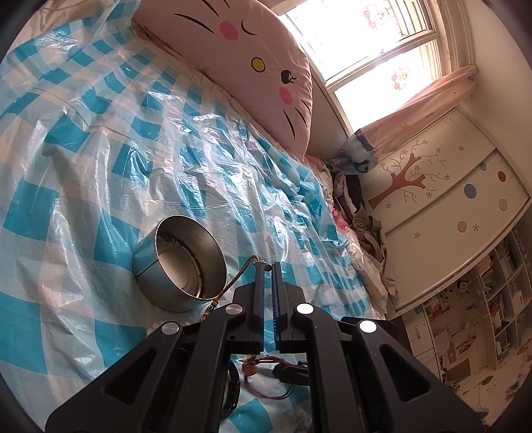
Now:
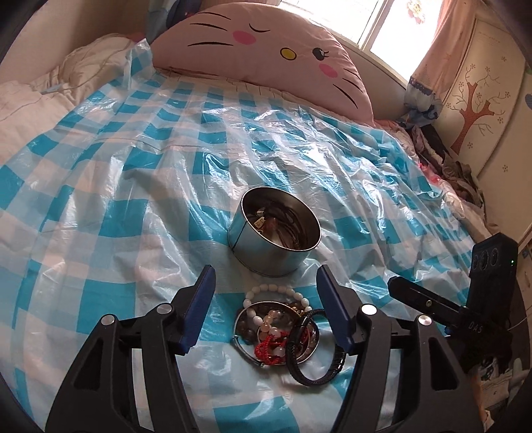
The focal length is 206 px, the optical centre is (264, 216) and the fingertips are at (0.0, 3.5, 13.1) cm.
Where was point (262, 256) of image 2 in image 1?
[164, 292]
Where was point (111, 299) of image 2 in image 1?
[17, 320]
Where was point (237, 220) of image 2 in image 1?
[147, 247]
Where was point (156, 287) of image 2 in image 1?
[60, 316]
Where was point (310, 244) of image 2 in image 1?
[212, 294]
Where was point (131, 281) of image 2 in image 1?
[34, 300]
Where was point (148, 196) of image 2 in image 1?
[60, 188]
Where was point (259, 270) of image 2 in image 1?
[160, 304]
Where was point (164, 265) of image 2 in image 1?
[67, 288]
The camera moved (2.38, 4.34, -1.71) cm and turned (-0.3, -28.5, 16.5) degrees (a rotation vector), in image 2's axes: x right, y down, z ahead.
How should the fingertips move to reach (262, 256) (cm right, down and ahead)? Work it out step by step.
In image 1: (164, 292)
Lens distortion: too large to triangulate
Depth ≈ 20.1 cm
Right of the camera = (x − centre x) × depth ÷ focal length = (262 − 264) × 20.1 ÷ 206 = -0.2 cm
Down from the camera = (y − centre y) × depth ÷ focal length = (256 − 216) × 20.1 ÷ 206 = 3.9 cm
Offset = (right, down, depth) − fingertips = (-0.2, 3.9, 20.1) − (0.0, 3.5, 13.1) = (-0.2, 0.4, 7.0) cm
Would the fingertips close on that exact spot? no
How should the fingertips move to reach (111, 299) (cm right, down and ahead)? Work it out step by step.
In image 1: (17, 320)
Lens distortion: too large to triangulate
Depth ≈ 13.1 cm
Right of the camera ≈ -13.3 cm
Down from the camera ≈ 7.2 cm
Offset = (right, down, depth) − fingertips = (-13.3, 7.2, 13.1) − (0.0, 3.5, 13.1) = (-13.3, 3.7, 0.0) cm
Would the fingertips close on that exact spot? no
